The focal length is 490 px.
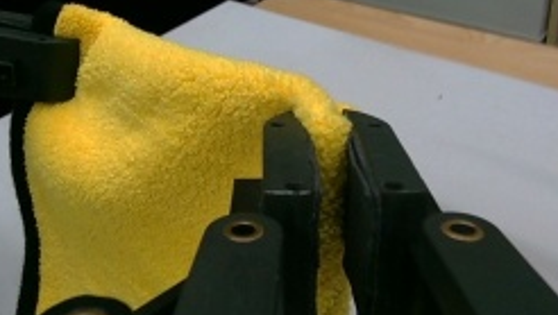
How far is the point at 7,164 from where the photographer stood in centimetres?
42.2

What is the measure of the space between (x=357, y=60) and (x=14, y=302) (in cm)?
33.3

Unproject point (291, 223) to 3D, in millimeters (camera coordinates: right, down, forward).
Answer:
(2, 10, 77)

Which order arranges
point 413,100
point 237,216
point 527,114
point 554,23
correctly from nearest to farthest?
1. point 237,216
2. point 527,114
3. point 413,100
4. point 554,23

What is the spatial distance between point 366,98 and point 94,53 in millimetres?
273

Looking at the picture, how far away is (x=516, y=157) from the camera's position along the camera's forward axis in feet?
1.073

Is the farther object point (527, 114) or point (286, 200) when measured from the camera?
point (527, 114)

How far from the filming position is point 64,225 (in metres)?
0.173

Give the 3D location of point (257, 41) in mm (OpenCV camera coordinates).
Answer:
(-23, -124, 519)

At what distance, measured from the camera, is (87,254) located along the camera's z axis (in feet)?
0.563

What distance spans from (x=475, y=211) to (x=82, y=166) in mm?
230

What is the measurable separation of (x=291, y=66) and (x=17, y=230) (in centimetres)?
26.8

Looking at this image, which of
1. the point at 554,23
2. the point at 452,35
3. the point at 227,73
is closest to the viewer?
the point at 227,73

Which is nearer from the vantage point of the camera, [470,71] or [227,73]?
[227,73]

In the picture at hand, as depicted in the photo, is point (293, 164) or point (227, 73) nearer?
point (293, 164)

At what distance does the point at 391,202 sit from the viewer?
7.8 centimetres

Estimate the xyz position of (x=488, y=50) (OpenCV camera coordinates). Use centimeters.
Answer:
(20.0, -10.2, 46.2)

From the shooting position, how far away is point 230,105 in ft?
0.455

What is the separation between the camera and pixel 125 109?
0.538ft

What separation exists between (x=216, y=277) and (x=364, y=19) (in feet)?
1.746

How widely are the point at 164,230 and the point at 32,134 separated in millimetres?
64

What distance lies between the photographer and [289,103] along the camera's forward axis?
5.11 inches

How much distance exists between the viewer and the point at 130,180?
0.155 m
